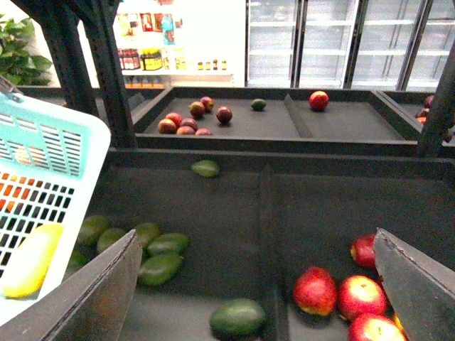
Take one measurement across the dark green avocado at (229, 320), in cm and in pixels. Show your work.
Physical span ≈ 9.9 cm
Edges: (210, 326), (265, 311)
Apparent span = √((265 − 210)² + (326 − 311)²) = 57 px
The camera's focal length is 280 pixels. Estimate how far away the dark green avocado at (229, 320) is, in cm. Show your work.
Distance = focal length × physical span / apparent span = 280 × 9.9 / 57 = 48.6 cm
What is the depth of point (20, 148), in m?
0.489
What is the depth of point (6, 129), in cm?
44.1
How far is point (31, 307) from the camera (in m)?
0.065
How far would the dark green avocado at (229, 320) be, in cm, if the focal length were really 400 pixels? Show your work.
Distance = focal length × physical span / apparent span = 400 × 9.9 / 57 = 69.5 cm
